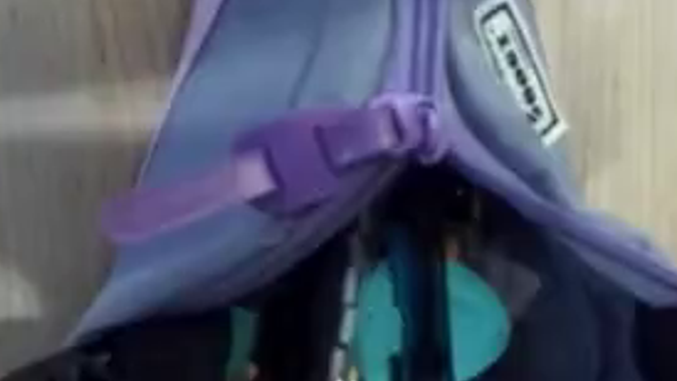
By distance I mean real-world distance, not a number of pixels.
[request] What's the as-the-crow-flies distance from the spot at x=193, y=243 to the spot at x=92, y=345? Roughly is fine. Reply in plain English.
[reply] About 1 in apart.
[request] Distance from camera: which is greater, the spot at x=134, y=233 or the spot at x=13, y=58? Reply in plain English.
[reply] The spot at x=13, y=58, by depth.
[request] Does the spot at x=92, y=345 lie farther from the camera than the spot at x=38, y=320?
[reply] no
